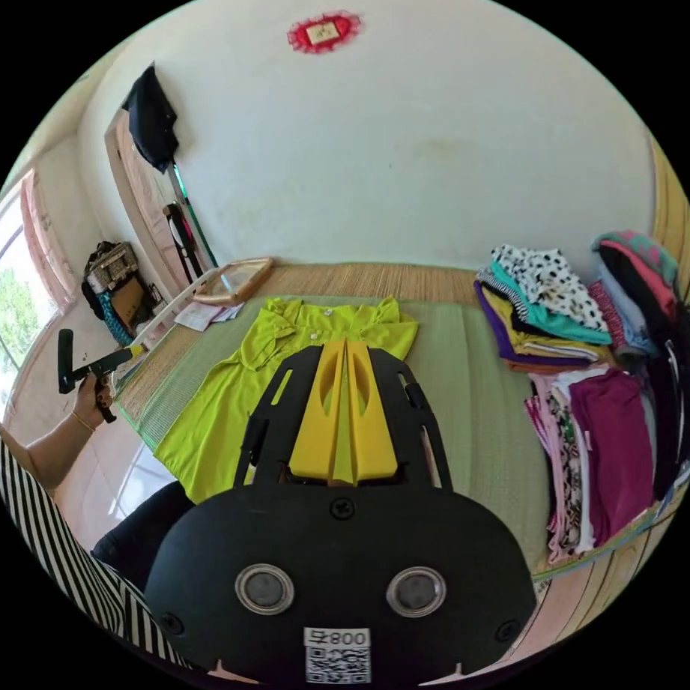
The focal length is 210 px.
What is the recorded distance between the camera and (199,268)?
1.157 metres

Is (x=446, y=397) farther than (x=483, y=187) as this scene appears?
No

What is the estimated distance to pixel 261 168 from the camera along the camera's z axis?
2.344 feet

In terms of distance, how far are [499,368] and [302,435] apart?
0.600m

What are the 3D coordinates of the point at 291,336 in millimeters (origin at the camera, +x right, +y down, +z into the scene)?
(-183, -31, 694)

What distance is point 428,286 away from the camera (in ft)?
2.494

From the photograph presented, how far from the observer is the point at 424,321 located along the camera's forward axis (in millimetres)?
639

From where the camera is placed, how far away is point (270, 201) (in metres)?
0.835

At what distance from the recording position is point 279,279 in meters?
0.999

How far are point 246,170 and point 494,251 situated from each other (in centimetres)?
111.1

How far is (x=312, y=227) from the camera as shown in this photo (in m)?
0.893

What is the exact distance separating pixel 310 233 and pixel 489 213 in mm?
795

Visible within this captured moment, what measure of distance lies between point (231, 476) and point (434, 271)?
996 mm

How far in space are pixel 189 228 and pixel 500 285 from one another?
1.650 metres

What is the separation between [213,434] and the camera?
46.8 centimetres

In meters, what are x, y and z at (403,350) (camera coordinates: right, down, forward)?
(0.162, 0.014, 0.567)

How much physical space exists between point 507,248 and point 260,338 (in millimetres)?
913

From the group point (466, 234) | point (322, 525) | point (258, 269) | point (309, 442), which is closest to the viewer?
point (322, 525)

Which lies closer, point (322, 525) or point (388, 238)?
point (322, 525)

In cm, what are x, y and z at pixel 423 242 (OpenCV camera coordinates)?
(33.6, -43.7, 79.7)

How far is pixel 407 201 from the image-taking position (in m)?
0.693

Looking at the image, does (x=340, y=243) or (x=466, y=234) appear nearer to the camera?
(x=466, y=234)

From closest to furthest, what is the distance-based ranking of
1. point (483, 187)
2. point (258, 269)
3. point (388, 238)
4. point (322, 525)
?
point (322, 525), point (483, 187), point (388, 238), point (258, 269)
